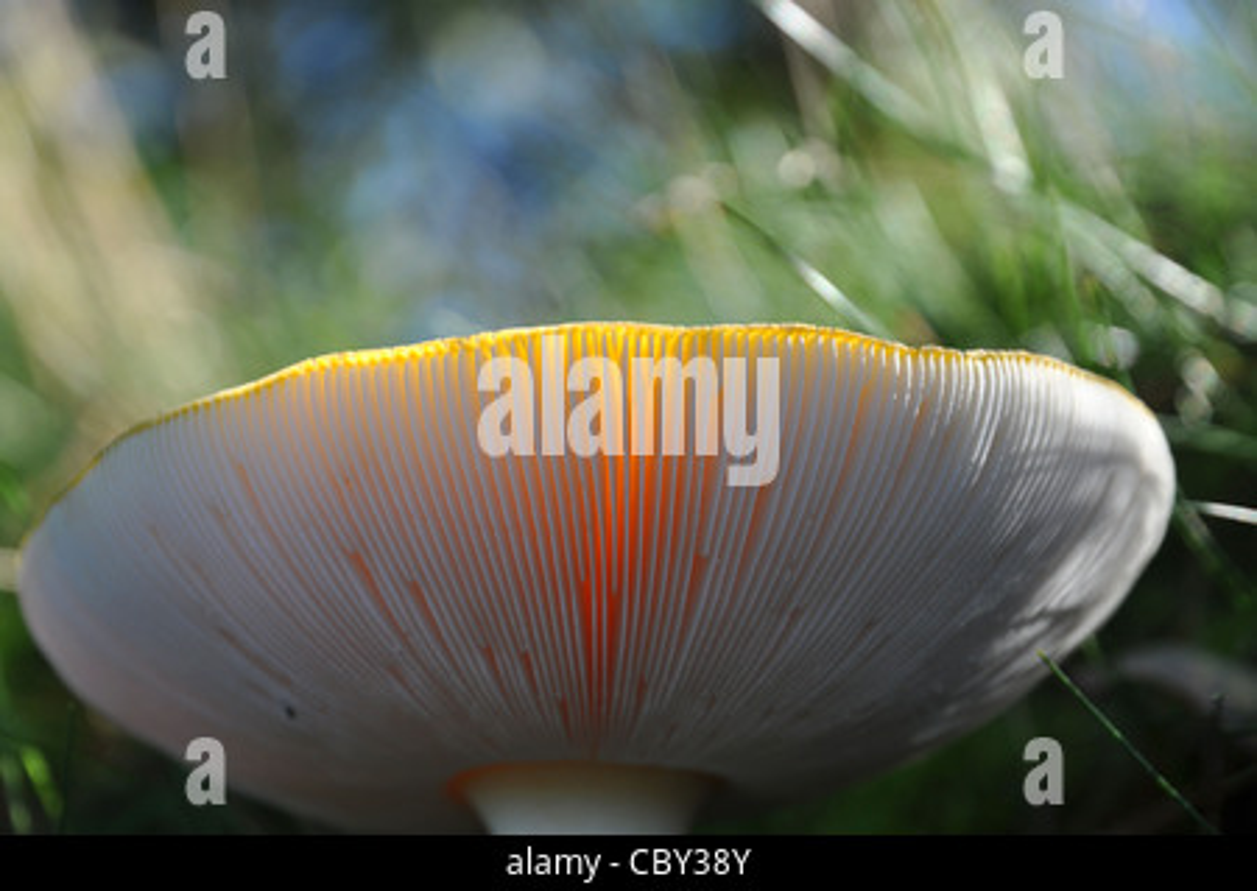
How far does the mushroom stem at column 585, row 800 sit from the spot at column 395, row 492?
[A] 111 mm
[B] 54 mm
[B]
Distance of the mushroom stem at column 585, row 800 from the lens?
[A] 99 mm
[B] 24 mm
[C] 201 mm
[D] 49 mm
[C]
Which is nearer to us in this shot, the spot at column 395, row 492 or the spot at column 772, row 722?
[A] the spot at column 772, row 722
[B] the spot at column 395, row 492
[B]
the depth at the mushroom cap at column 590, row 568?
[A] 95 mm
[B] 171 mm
[B]
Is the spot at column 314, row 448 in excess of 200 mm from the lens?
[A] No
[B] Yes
[A]
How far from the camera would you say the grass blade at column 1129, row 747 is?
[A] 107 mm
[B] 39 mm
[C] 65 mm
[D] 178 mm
[D]
